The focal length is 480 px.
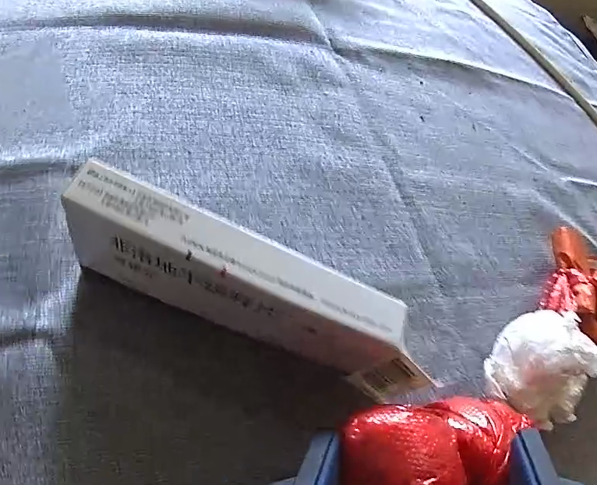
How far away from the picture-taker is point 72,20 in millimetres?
231

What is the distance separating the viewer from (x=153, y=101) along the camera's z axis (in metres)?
0.211

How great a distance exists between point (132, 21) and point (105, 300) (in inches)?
6.82

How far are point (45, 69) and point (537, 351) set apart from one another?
0.831 feet

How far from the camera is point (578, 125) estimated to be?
35.2 cm

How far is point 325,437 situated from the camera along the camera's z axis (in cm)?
11.1

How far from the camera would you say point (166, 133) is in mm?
202

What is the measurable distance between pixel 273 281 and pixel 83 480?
0.082m

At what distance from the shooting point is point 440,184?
23.8cm

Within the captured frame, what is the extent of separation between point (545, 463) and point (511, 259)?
153mm

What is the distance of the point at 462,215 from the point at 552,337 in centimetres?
9.5

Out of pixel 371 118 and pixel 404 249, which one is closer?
pixel 404 249

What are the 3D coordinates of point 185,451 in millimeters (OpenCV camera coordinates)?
(-37, 60, 132)

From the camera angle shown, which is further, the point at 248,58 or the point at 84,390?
the point at 248,58

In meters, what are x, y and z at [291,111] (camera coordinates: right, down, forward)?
(-0.005, -0.065, 0.234)

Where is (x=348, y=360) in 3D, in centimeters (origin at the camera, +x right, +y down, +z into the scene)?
(1.5, 3.5, 14.1)

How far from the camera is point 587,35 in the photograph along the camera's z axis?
1.230 m

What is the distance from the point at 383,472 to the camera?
0.106 meters

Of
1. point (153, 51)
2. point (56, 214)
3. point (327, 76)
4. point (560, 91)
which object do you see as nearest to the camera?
point (56, 214)

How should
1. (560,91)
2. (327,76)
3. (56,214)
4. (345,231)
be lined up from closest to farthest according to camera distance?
(56,214)
(345,231)
(327,76)
(560,91)

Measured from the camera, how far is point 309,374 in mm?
158

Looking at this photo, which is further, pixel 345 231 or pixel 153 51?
pixel 153 51

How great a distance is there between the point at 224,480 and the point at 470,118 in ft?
0.836
